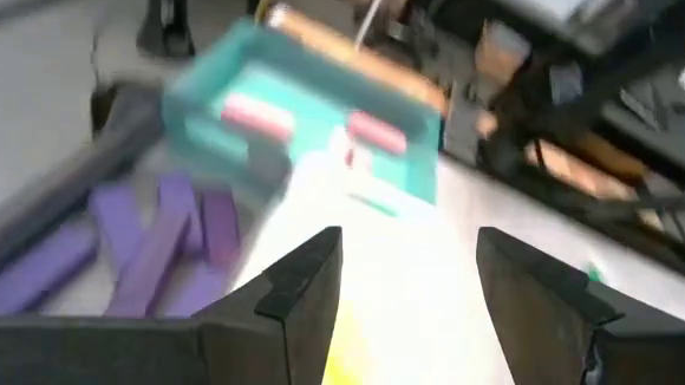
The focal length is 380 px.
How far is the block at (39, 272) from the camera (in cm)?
23.1
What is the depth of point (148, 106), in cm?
29.0
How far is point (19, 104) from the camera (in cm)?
124.7
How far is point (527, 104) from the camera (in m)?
0.452
